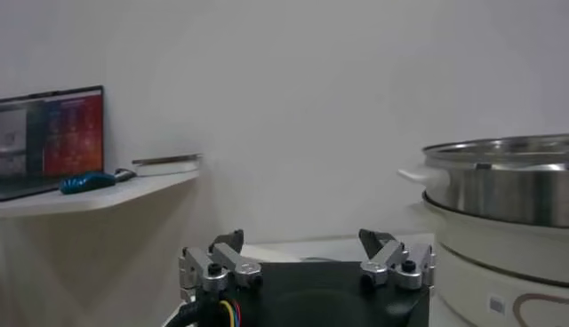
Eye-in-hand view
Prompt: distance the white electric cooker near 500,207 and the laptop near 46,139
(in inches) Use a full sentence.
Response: The estimated distance from the laptop near 46,139 to the white electric cooker near 500,207 is 36.4 in.

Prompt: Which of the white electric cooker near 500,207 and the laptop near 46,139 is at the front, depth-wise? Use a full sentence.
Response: Of the white electric cooker near 500,207 and the laptop near 46,139, the camera is closer to the white electric cooker.

